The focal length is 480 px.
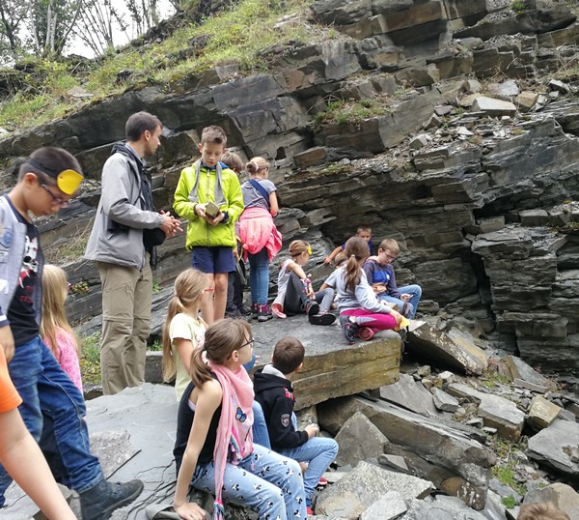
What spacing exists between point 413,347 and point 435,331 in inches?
18.5

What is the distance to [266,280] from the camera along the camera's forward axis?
7.35 m

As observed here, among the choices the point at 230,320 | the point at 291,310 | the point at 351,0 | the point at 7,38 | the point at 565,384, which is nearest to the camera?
the point at 230,320

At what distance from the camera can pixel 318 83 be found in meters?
11.3

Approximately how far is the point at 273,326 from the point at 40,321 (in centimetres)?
457

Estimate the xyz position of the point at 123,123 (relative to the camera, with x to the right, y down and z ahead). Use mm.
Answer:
(-3652, -2996, 10578)

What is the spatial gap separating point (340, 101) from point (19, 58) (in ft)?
43.1

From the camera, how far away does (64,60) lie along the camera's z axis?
54.6 feet

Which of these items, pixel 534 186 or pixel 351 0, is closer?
pixel 534 186

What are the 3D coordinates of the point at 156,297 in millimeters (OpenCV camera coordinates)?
(-2397, 671, 8711)

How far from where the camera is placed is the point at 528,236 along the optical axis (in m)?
9.73

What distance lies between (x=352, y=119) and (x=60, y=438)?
31.0 feet

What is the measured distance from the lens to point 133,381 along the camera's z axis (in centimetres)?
505

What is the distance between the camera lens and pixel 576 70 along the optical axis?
11539mm

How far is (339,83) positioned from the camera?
11.5 meters

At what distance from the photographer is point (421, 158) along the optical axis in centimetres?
1011

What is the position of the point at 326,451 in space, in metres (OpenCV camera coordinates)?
(0.32, 1.66, 4.18)

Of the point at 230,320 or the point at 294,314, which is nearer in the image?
the point at 230,320

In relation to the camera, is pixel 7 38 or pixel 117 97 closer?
pixel 117 97

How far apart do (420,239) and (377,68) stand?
4810 mm

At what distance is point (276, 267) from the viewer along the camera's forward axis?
9508 millimetres

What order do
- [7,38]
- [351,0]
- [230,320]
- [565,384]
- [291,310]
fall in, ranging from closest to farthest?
[230,320]
[291,310]
[565,384]
[351,0]
[7,38]

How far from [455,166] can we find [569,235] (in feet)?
8.85
